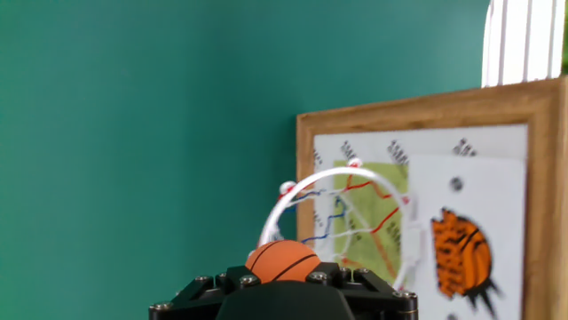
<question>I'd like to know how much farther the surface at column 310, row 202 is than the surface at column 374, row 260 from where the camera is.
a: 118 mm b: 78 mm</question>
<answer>a</answer>
